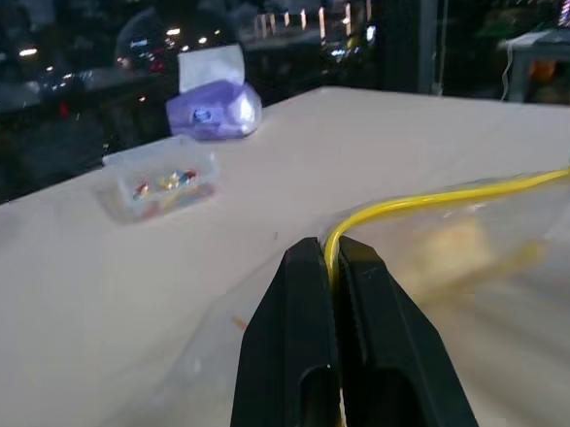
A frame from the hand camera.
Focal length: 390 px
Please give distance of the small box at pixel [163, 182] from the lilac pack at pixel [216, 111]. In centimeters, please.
17.8 centimeters
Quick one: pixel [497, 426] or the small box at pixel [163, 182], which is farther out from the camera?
the small box at pixel [163, 182]
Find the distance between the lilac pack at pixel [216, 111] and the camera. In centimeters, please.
56.3 centimeters
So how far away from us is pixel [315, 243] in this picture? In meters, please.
0.091 meters
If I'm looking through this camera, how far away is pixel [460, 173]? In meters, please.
0.381 meters
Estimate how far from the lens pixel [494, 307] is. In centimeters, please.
22.3 centimeters
